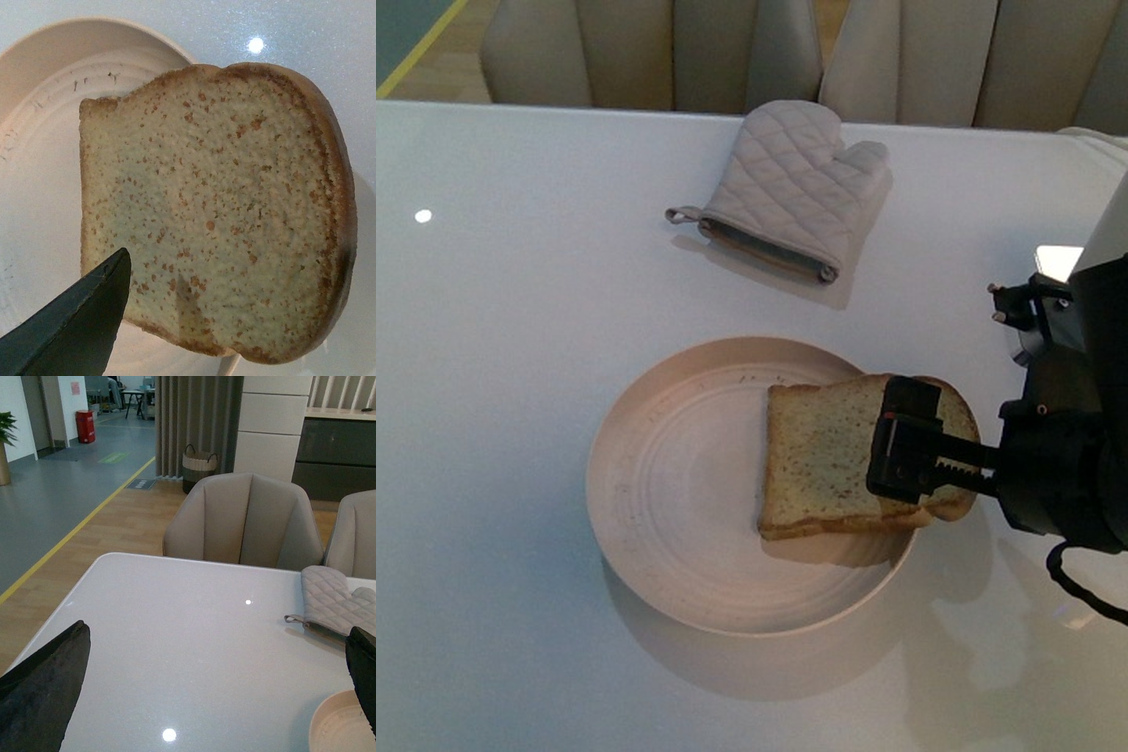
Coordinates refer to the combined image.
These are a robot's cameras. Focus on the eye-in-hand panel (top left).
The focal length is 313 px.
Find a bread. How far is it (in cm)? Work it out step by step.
Location: (217, 211)
Endpoints: (216, 68), (219, 355)
Size in pixels = sqrt((219 - 216)^2 + (355 - 68)^2) = 287 px
Physical size: about 10.3 cm
Depth = focal length * physical size / size in pixels = 313 * 10.3 / 287 = 11.2 cm
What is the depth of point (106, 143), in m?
0.15
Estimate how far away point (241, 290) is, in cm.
10.7
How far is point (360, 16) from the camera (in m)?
0.15
